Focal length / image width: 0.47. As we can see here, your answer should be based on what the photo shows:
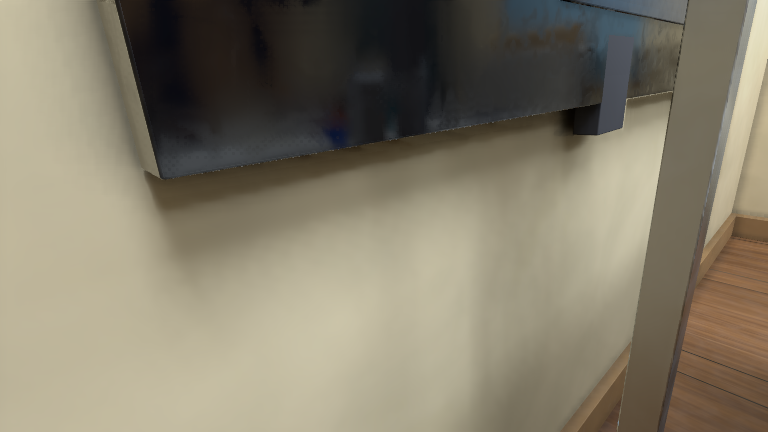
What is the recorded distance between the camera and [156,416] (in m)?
0.297

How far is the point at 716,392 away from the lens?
3.983ft

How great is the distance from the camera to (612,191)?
0.875 meters

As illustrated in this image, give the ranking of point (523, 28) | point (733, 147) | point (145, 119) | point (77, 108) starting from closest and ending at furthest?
point (145, 119)
point (77, 108)
point (523, 28)
point (733, 147)

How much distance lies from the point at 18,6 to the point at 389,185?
30.2 centimetres

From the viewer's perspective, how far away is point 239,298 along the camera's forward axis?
12.71 inches

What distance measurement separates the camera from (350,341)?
0.419 metres

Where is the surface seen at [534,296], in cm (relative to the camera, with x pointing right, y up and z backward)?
(28.4, -15.2, -70.9)

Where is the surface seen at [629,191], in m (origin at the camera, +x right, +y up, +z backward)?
(0.624, 0.062, -0.956)

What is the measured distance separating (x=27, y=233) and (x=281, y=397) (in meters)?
0.250

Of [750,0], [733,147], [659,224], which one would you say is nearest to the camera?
[750,0]

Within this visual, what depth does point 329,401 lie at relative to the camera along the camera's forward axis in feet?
1.365

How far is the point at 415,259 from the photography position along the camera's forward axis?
0.464 metres

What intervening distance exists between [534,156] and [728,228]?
7.715 ft

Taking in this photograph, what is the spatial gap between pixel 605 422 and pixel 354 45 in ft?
4.368

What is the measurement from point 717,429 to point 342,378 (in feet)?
4.226

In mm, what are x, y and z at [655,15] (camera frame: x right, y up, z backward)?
(473, 349, -655)

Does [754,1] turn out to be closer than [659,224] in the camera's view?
Yes

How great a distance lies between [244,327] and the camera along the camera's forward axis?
0.331 metres

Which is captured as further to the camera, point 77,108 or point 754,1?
point 754,1

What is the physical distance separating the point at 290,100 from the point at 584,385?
3.698ft

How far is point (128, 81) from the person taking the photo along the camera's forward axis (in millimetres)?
213

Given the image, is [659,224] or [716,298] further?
[716,298]
